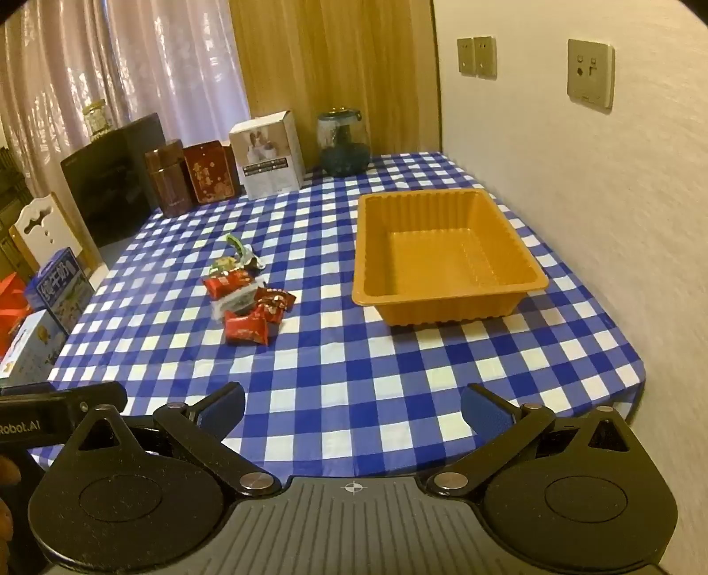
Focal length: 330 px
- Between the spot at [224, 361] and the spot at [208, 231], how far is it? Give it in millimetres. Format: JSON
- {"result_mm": 397}
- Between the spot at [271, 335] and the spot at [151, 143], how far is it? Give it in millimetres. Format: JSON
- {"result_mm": 992}
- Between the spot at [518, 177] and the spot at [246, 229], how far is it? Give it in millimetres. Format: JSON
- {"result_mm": 540}
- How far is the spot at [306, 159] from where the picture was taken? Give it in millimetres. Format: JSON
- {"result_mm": 838}
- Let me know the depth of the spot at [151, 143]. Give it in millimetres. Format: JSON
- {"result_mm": 908}
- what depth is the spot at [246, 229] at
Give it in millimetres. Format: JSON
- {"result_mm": 644}
